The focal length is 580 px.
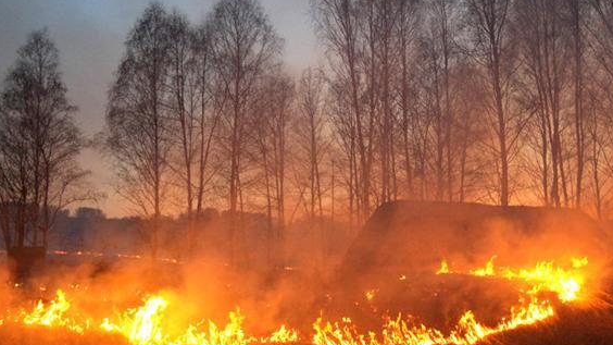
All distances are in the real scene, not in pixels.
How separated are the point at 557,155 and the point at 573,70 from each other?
3366 mm

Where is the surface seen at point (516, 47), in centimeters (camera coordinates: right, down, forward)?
(778, -462, 2144)

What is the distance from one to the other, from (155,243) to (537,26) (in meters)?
16.2

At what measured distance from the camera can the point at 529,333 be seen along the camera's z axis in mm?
8406

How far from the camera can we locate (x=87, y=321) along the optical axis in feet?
25.0

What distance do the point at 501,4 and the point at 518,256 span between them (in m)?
9.68

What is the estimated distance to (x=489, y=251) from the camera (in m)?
14.7

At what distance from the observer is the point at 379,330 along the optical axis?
8.60 meters

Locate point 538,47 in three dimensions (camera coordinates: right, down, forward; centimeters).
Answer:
(860, -463, 2146)

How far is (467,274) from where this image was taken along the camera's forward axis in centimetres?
1104

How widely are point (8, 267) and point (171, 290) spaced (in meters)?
6.24

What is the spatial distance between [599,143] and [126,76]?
64.9 ft

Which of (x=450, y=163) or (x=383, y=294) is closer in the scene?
(x=383, y=294)

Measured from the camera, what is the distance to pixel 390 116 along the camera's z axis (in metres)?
22.3

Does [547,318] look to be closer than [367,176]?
Yes

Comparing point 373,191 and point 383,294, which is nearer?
point 383,294

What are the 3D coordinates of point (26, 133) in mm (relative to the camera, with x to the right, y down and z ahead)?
(-11231, -1568, 23336)

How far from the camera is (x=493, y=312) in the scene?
9159 mm

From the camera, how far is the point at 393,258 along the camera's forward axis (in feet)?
47.2

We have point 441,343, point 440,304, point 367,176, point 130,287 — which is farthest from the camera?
point 367,176

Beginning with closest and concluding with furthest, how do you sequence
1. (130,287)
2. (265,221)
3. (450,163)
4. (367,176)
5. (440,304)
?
(440,304) → (130,287) → (367,176) → (450,163) → (265,221)

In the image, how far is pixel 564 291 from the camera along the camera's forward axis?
9911 mm

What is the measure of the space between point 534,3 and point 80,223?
27.5 metres
